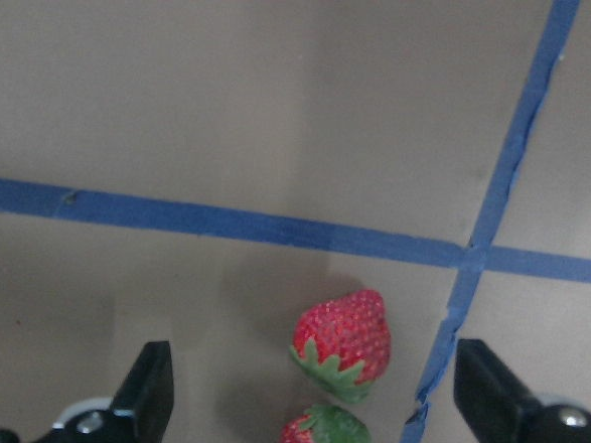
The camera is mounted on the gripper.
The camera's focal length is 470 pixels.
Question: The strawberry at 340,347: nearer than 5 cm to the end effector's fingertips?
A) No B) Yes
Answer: B

